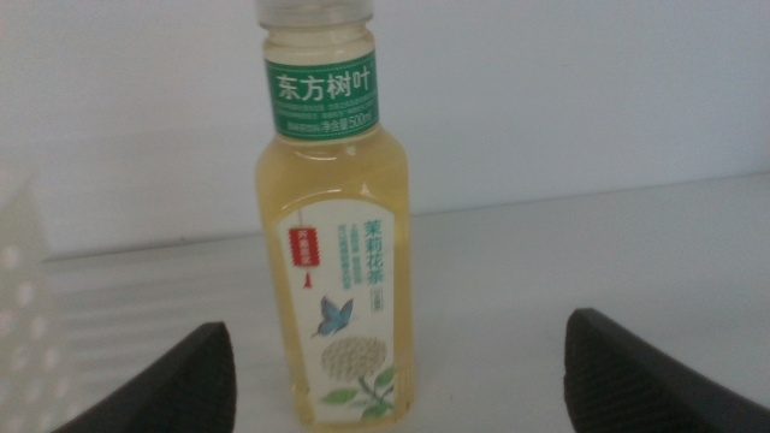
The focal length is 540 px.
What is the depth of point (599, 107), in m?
0.395
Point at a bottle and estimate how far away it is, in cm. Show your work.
Location: (332, 184)
Endpoints: (261, 216), (407, 211)
Size in the image = √((407 − 261)² + (216 − 211)²) = 146 px
Actual size ≈ 5.6 cm
Distance = focal length × actual size / size in the image = 540 × 5.6 / 146 = 20.7 cm
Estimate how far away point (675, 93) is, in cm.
39.7
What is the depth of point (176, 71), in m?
0.344
